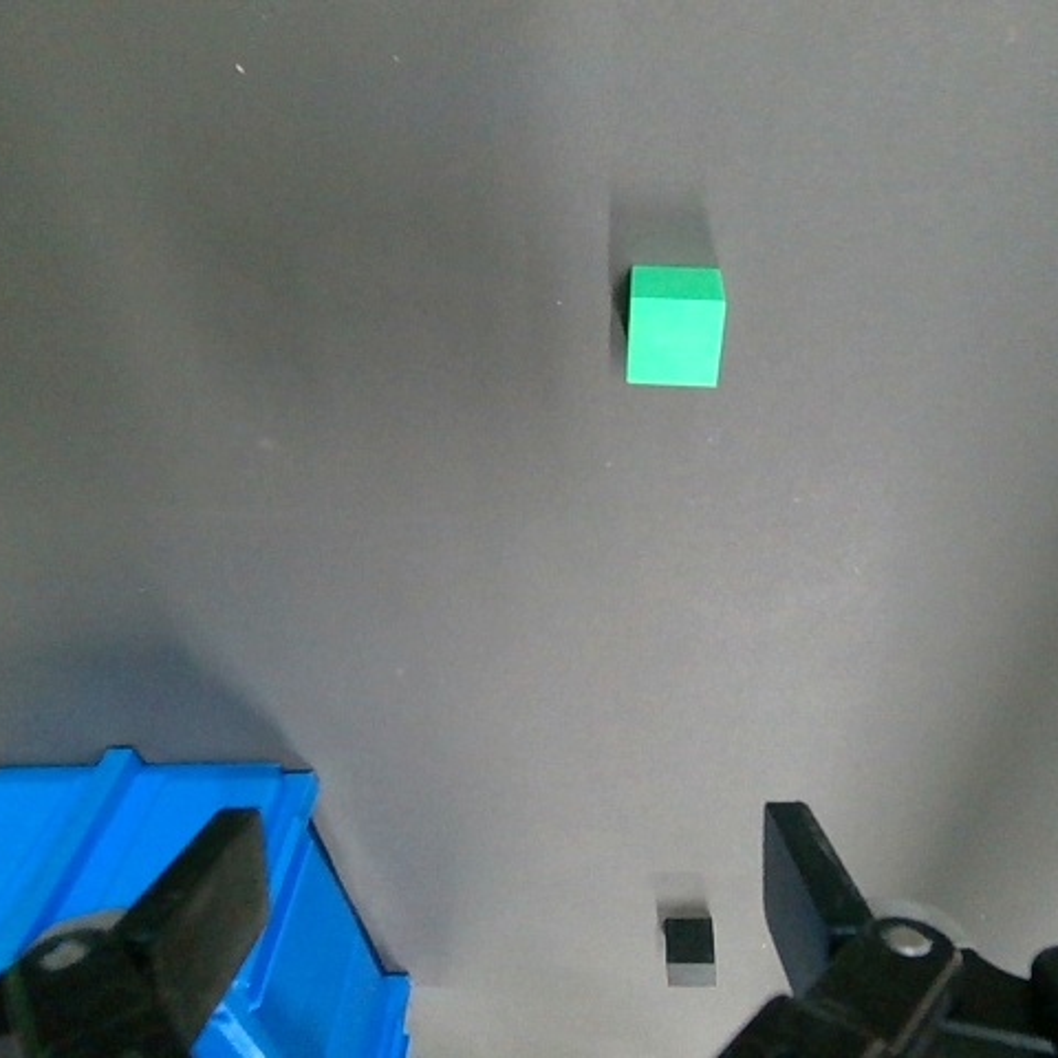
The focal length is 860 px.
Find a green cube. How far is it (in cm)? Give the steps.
Pixel: (675, 303)
Endpoints: (674, 383), (678, 267)
Size in pixels = √((678 − 674)² + (383 − 267)²) = 116 px
Physical size ≈ 4.6 cm
Depth = focal length × physical size ÷ size in pixels = 860 × 4.6 ÷ 116 = 34.1 cm
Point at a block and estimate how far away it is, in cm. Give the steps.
Pixel: (688, 937)
Endpoints: (689, 918), (689, 986)
Size in pixels = 986 − 918 = 68 px
Physical size ≈ 5.1 cm
Depth = focal length × physical size ÷ size in pixels = 860 × 5.1 ÷ 68 = 64.5 cm
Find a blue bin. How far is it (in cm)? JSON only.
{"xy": [31, 849], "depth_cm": 49.7}
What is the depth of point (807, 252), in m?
0.333
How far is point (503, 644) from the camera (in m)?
0.471
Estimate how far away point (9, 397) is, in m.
0.394
